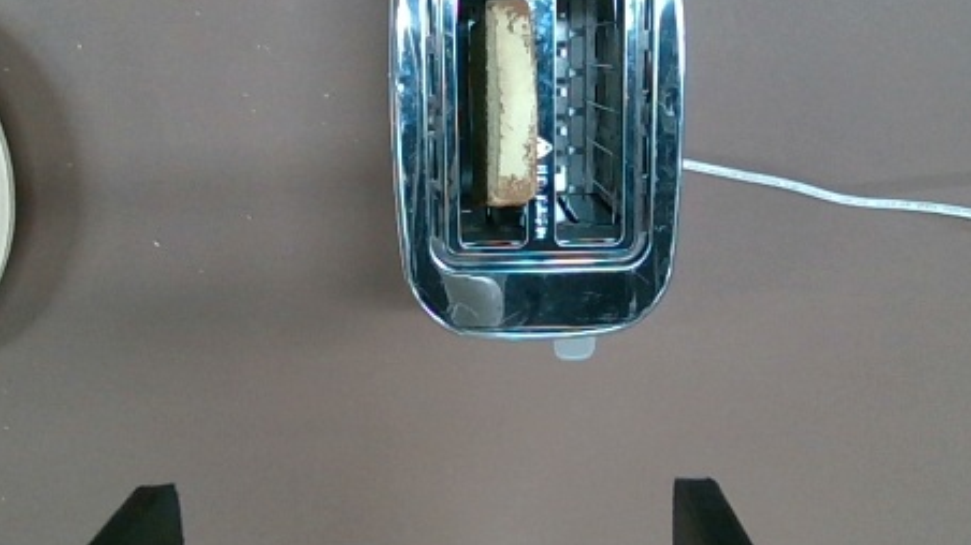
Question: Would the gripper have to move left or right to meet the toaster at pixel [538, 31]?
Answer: Right

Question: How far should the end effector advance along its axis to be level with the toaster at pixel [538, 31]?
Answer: 28.4 cm

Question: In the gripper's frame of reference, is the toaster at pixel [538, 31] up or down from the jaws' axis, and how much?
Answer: Up 11.3 cm

